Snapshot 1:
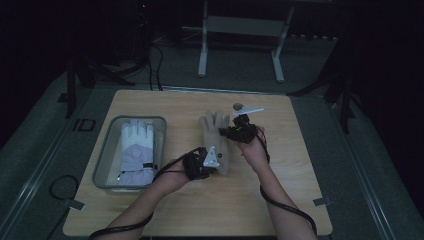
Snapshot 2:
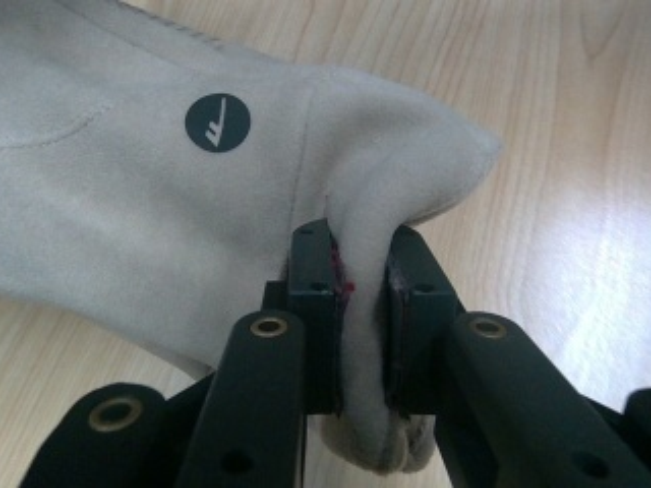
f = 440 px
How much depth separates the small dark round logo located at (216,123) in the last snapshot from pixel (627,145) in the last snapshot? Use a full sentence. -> The difference in camera distance, pixel (627,145) in the last snapshot minus the small dark round logo located at (216,123) in the last snapshot, is 4.7cm.
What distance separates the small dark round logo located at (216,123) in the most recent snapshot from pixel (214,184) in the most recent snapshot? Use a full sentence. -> The small dark round logo located at (216,123) in the most recent snapshot and pixel (214,184) in the most recent snapshot sit about 2.0cm from each other.
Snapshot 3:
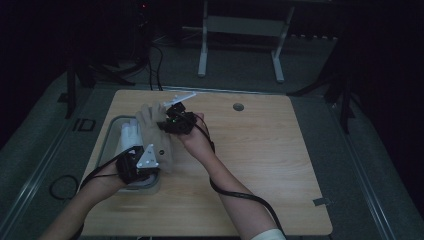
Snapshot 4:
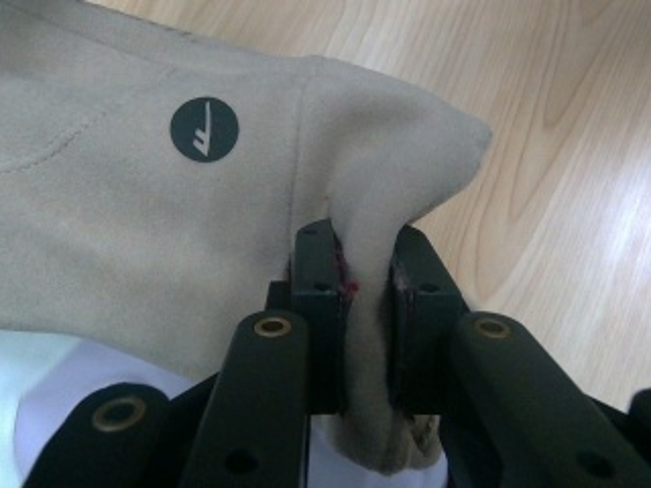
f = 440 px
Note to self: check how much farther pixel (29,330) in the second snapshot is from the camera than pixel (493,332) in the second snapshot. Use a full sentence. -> Measured from the camera, pixel (29,330) in the second snapshot sits behind pixel (493,332) in the second snapshot by 11.8cm.
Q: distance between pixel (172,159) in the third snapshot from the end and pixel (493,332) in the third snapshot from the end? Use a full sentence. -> The direct distance between pixel (172,159) in the third snapshot from the end and pixel (493,332) in the third snapshot from the end works out to 8.8cm.
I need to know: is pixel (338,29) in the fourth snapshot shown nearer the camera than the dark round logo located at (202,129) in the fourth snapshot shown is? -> No.
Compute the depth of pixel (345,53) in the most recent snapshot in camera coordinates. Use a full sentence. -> The range from the camera to pixel (345,53) in the most recent snapshot is 25.1cm.
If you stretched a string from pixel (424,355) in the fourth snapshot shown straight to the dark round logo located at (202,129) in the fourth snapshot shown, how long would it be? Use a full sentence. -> From pixel (424,355) in the fourth snapshot shown to the dark round logo located at (202,129) in the fourth snapshot shown it is 8.8cm.
